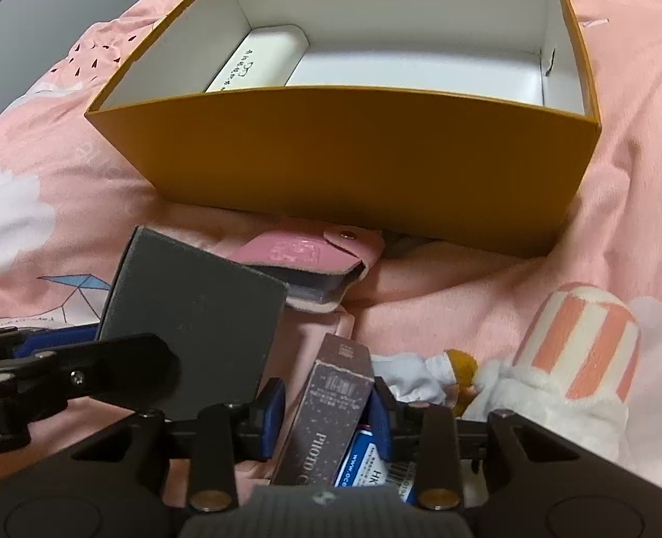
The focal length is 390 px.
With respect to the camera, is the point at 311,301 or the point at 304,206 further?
the point at 304,206

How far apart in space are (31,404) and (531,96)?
36.0 centimetres

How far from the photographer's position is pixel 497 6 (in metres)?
0.25

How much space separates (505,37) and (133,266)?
1.129 feet

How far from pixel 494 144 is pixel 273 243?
12.9 cm

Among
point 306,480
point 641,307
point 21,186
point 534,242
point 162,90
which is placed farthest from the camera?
point 162,90

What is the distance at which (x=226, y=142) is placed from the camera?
0.20 metres

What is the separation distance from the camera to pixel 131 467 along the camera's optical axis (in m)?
0.06

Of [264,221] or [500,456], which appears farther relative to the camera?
[264,221]

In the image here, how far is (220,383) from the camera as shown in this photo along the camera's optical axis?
0.490 feet

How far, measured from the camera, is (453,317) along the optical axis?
0.20m

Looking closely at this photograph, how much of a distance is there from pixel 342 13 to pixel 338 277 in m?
0.28

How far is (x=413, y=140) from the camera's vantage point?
0.527ft

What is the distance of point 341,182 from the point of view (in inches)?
8.32

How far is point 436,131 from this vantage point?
15.1 centimetres

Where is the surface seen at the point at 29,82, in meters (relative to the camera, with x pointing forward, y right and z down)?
(1.013, -1.143, -0.744)

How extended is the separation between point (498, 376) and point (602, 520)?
10.7 centimetres

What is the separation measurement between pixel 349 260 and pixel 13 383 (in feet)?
0.53

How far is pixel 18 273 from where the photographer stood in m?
0.21

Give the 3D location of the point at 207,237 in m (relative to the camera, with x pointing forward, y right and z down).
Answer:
(0.282, -0.093, -0.024)

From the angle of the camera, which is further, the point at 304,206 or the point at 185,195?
the point at 185,195

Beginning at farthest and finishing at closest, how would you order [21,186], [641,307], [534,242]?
1. [21,186]
2. [534,242]
3. [641,307]

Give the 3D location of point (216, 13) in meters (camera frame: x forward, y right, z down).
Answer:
(0.305, -0.110, -0.250)
